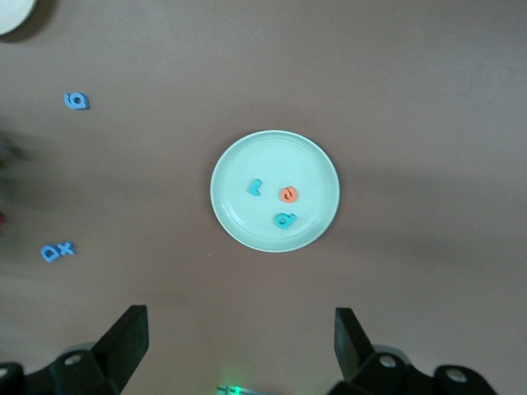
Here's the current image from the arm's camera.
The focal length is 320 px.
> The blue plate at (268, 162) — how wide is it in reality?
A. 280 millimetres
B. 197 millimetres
B.
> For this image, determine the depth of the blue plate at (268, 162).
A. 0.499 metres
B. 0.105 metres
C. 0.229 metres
A.
